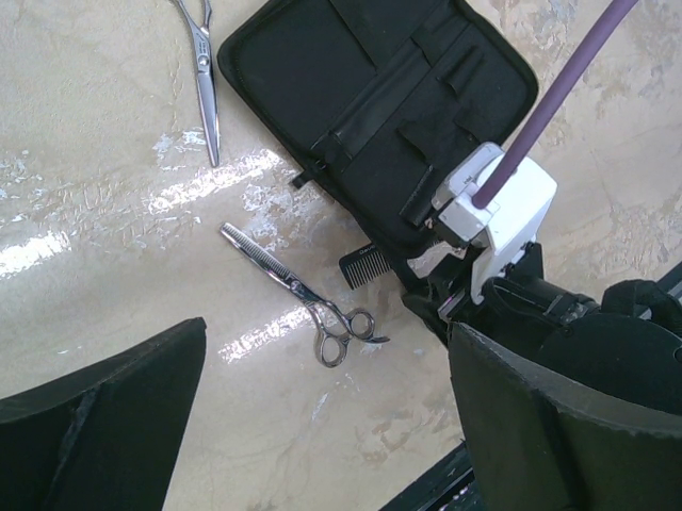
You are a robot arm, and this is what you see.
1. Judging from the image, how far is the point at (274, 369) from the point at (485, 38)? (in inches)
13.6
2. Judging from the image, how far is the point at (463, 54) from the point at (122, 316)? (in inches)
13.8
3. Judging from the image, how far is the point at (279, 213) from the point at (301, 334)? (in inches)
3.8
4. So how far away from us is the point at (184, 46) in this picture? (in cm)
28.6
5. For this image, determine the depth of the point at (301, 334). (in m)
0.329
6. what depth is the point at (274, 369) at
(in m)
0.321
